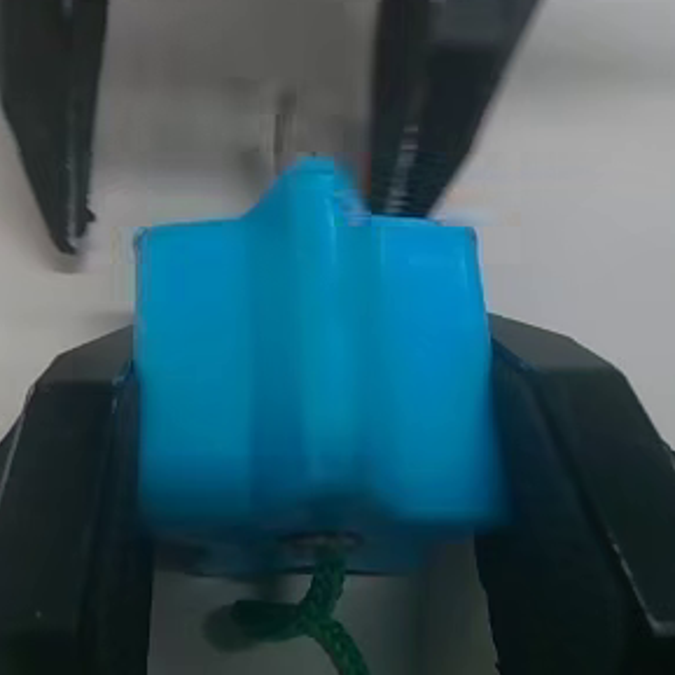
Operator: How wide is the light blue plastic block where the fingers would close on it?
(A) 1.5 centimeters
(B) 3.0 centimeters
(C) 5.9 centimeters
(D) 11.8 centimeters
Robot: (B)
